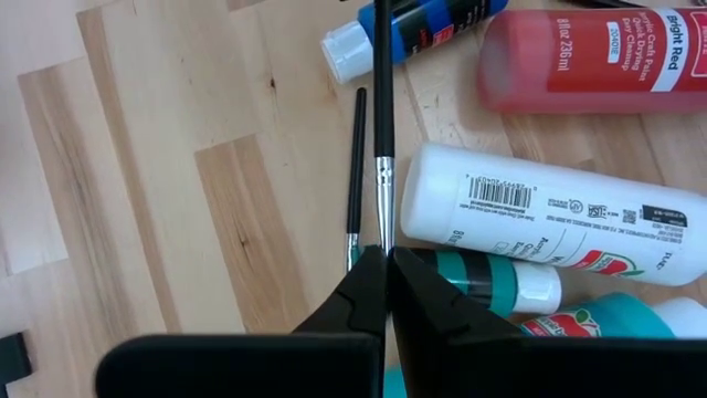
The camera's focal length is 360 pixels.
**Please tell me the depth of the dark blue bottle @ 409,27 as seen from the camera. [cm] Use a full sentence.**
The camera is separated from the dark blue bottle @ 409,27 by 18.0 centimeters.

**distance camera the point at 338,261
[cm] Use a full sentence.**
Looking through the camera, the point at 338,261 is about 20.6 centimeters away.

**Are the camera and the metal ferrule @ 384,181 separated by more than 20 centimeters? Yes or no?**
No.

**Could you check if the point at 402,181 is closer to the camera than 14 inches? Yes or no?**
Yes.

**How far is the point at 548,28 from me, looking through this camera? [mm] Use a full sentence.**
The point at 548,28 sits 162 millimeters from the camera.

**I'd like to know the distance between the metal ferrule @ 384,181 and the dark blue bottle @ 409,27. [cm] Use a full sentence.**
The metal ferrule @ 384,181 and the dark blue bottle @ 409,27 sit about 11.1 centimeters from each other.

